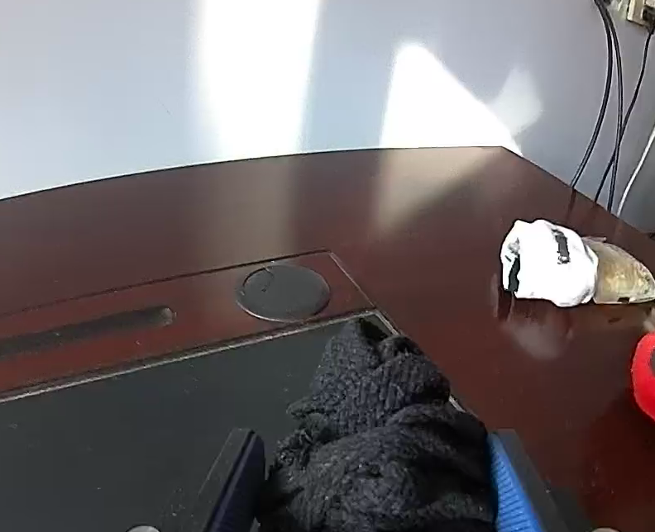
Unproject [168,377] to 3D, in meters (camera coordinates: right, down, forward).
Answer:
(-0.084, 0.057, 0.252)

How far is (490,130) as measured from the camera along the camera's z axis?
63.7 cm

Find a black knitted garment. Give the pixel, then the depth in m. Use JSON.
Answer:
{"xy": [391, 524], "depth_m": 0.085}

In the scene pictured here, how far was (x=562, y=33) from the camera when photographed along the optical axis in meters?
0.59

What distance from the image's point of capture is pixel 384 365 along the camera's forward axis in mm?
120

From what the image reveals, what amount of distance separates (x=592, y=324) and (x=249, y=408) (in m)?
0.24

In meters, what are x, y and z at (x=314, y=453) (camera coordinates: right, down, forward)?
(-0.003, 0.041, 0.107)

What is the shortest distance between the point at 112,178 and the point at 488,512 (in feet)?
1.49

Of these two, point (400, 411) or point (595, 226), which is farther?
point (595, 226)

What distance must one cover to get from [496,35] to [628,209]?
1.831 feet

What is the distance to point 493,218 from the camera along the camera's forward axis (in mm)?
456

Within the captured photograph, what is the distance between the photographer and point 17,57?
0.35 metres

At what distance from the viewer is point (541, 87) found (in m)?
0.63

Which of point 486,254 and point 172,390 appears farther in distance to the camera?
point 486,254

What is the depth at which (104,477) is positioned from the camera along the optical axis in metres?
0.20

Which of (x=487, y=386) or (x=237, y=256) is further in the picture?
(x=237, y=256)

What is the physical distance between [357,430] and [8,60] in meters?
0.43

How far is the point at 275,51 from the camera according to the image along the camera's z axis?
46.2 cm
